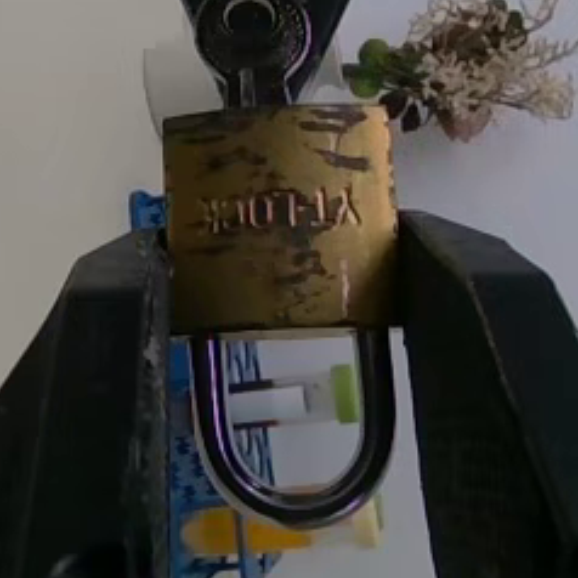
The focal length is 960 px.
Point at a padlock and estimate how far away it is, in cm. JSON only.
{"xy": [278, 219], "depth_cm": 9.9}
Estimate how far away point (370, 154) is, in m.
0.10
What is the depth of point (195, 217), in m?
0.10
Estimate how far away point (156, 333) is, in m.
0.08
